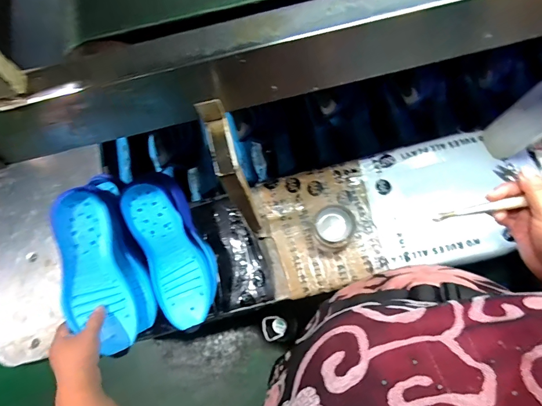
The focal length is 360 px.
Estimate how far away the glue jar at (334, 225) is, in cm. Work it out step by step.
Edges: (314, 225), (355, 225)
Real span: about 8.0 cm
Span in pixels = 355 - 314 = 41 px
Depth = focal length * real span / span in pixels = 360 * 8.0 / 41 = 70.2 cm
